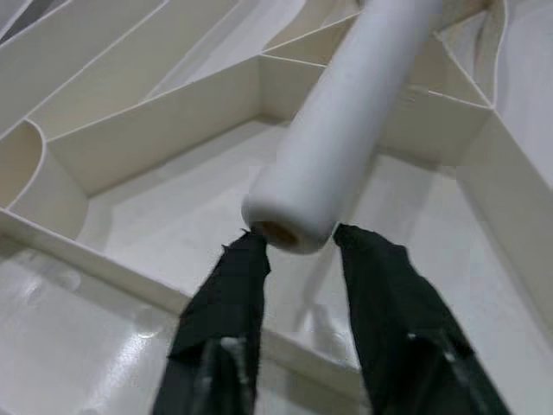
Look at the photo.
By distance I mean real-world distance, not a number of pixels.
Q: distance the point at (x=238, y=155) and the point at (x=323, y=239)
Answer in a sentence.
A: The actual distance between the point at (x=238, y=155) and the point at (x=323, y=239) is close to 5 in.
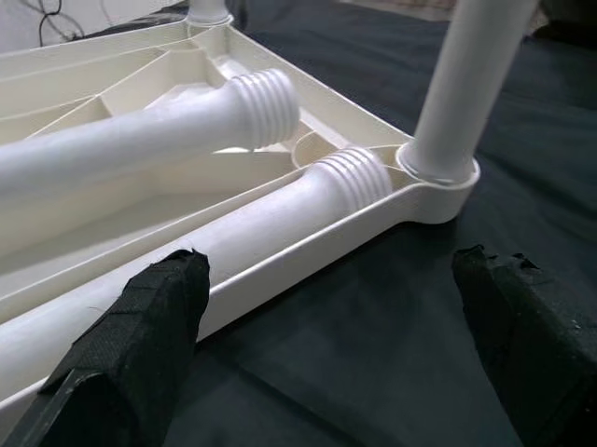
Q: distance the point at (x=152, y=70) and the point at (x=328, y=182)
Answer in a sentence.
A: The actual distance between the point at (x=152, y=70) and the point at (x=328, y=182) is close to 10 in.
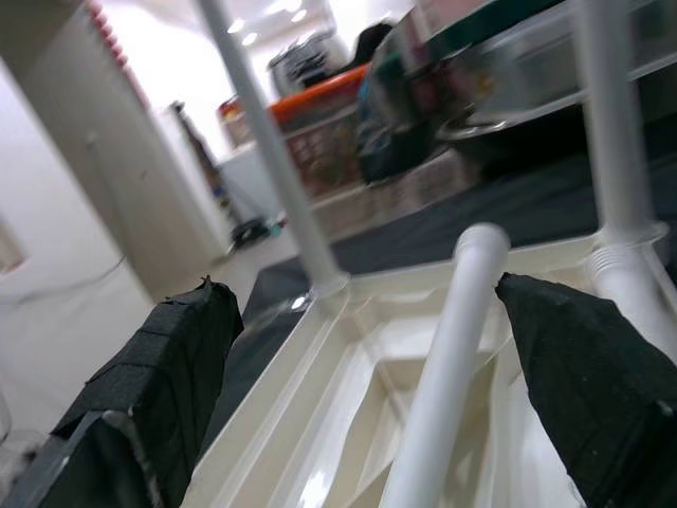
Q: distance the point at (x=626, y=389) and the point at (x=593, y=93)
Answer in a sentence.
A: The actual distance between the point at (x=626, y=389) and the point at (x=593, y=93) is close to 15 in.
